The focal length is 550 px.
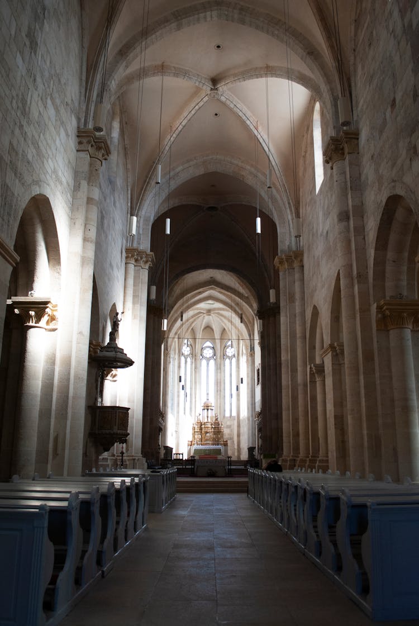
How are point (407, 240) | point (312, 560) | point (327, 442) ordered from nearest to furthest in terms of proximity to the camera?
point (312, 560), point (407, 240), point (327, 442)

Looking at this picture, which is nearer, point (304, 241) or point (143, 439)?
point (304, 241)

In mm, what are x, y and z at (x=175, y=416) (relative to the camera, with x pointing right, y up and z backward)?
(-2770, -8310, -44000)

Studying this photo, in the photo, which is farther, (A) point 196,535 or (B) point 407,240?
(B) point 407,240

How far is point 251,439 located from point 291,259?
22796 millimetres

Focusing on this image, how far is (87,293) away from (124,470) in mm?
3985

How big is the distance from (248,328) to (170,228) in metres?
14.4

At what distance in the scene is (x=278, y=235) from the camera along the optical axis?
2170cm

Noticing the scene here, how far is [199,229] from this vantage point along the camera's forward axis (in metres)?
29.6

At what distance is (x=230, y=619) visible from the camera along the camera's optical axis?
4301 millimetres

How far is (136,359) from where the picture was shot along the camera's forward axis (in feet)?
65.5

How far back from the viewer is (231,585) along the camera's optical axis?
5363mm

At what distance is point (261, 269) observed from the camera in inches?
1158

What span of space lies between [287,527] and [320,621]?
4.40 m

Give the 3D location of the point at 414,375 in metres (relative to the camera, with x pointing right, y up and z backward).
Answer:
(4.04, -1.24, -10.76)

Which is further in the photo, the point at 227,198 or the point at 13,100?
the point at 227,198

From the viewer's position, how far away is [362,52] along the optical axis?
12688mm

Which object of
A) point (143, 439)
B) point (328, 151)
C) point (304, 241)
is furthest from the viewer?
point (143, 439)

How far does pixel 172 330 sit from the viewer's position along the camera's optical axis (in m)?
41.2

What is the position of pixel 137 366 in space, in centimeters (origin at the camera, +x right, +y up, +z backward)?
(-263, -195, -1998)

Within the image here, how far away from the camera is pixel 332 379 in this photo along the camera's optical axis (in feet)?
48.8

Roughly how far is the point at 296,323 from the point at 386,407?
9.22m

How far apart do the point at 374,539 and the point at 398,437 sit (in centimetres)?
665
